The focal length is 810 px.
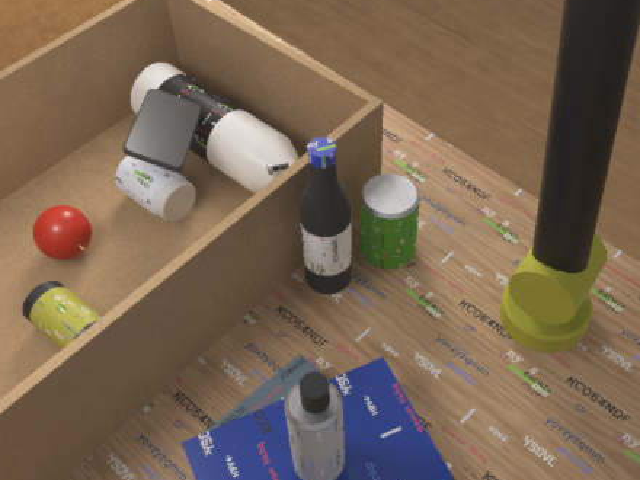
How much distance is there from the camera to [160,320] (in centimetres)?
87.5

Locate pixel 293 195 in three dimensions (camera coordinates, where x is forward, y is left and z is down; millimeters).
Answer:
(952, 30, -51)

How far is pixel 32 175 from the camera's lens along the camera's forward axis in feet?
3.829

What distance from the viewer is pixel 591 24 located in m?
0.647

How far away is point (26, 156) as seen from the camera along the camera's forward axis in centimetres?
114.2

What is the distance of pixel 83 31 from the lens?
1107mm

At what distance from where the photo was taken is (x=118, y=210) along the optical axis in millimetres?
1129

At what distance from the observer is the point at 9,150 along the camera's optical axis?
1115 millimetres

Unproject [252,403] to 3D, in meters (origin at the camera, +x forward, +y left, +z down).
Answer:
(0.898, 0.074, 0.182)

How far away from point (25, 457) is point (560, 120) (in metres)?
0.613

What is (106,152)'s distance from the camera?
1.201 m

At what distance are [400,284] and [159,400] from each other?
32.9 cm

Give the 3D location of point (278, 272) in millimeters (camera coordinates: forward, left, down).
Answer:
(1022, 51, 42)

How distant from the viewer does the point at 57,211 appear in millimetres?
1037
